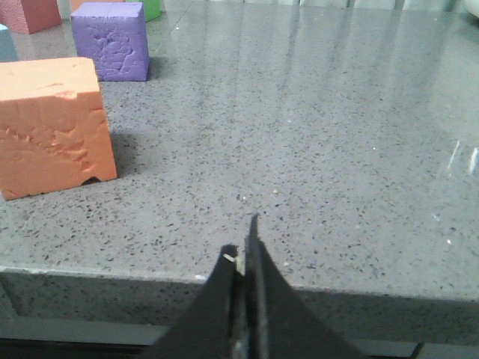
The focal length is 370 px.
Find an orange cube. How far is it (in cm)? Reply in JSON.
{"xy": [55, 142], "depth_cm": 20.4}
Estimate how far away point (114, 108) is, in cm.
31.4
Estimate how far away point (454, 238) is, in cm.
19.9
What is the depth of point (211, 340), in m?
0.066
